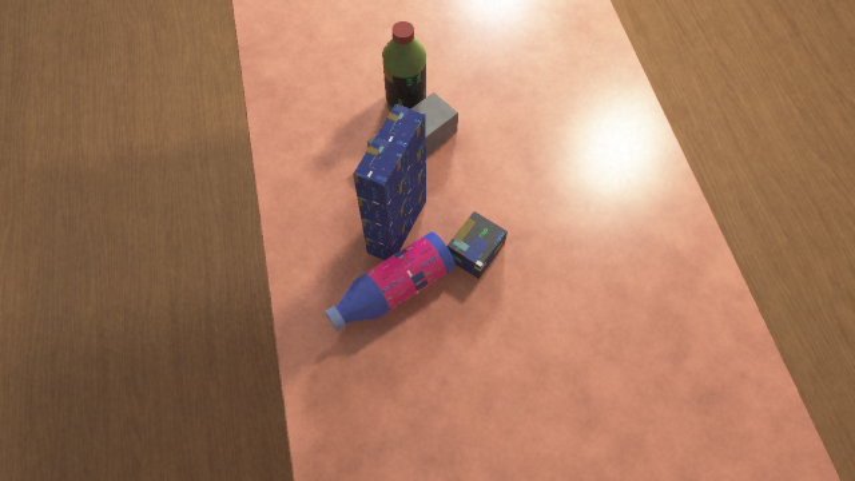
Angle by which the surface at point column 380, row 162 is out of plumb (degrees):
90
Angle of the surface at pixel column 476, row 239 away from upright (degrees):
90
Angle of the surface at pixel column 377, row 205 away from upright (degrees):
0
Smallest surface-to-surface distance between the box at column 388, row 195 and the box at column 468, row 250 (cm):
6
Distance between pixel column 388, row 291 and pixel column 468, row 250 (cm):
12
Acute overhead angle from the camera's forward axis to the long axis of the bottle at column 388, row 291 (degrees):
55
